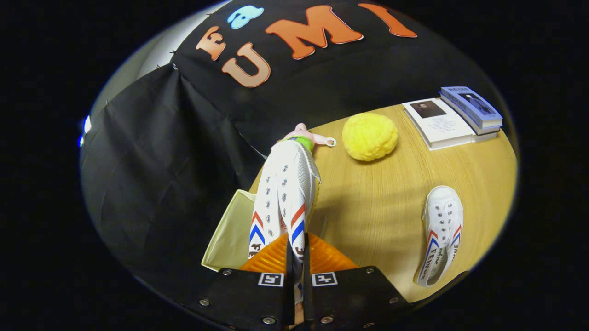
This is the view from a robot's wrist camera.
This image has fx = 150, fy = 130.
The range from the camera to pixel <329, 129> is 666 millimetres.
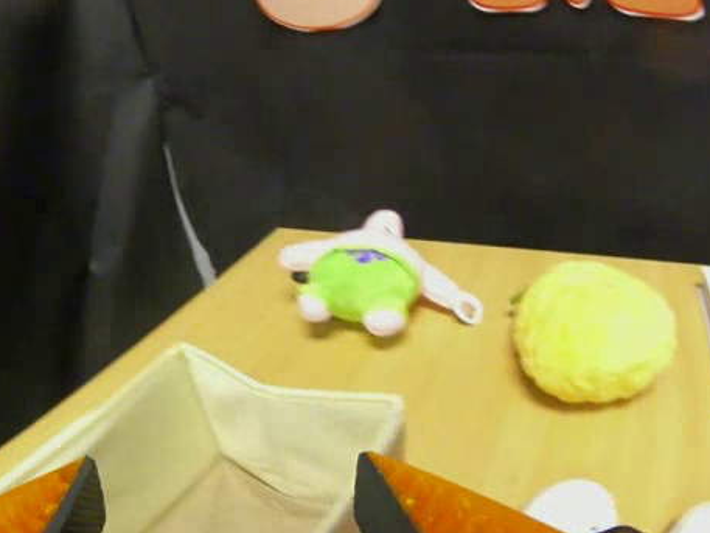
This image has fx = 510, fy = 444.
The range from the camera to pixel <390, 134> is 893 millimetres.
